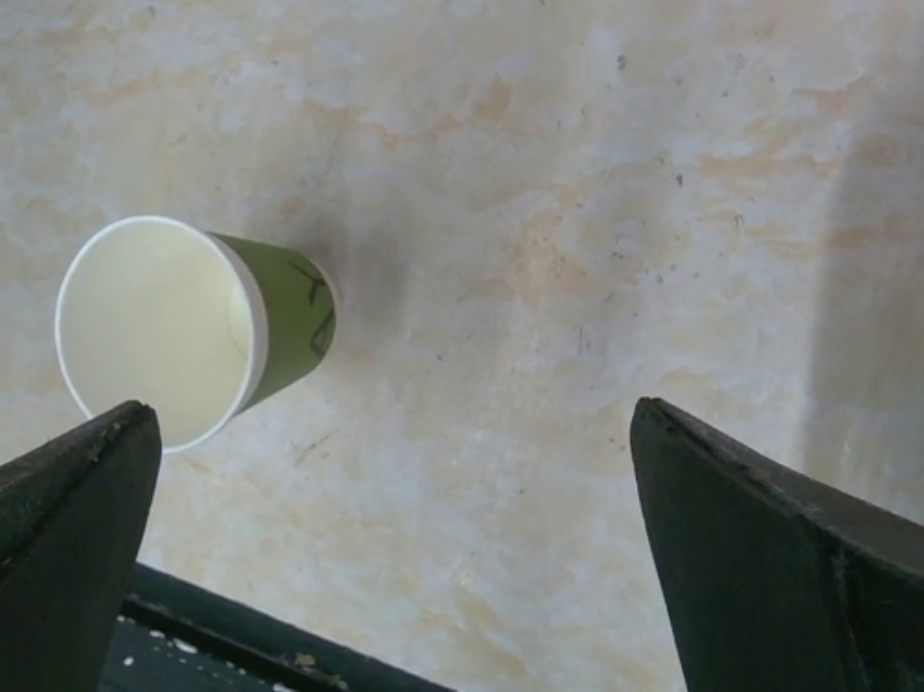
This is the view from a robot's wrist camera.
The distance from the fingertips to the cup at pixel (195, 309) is 25cm.
